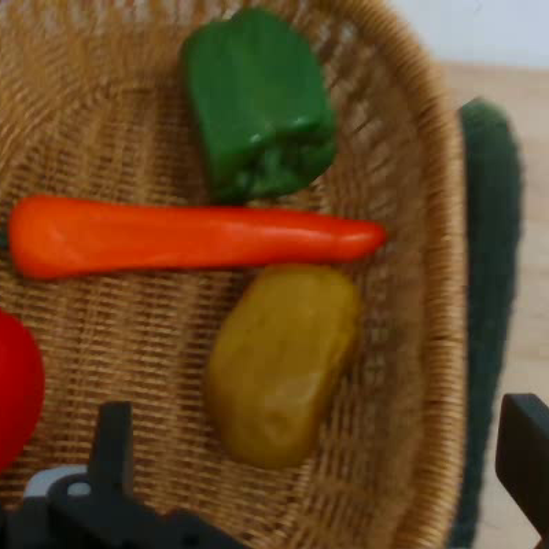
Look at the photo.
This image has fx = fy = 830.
How long is the yellow vegetable at (284, 343)? (Unit: cm) 9 centimeters
How far should the jaws open to grab the yellow vegetable at (284, 343)? (Unit: cm) 5 centimeters
How far back from the lens is the wicker basket at (59, 96)? (Unit: cm) 45 centimeters
What's the depth of the yellow vegetable at (284, 343) in this frame? (Unit: cm) 35 centimeters
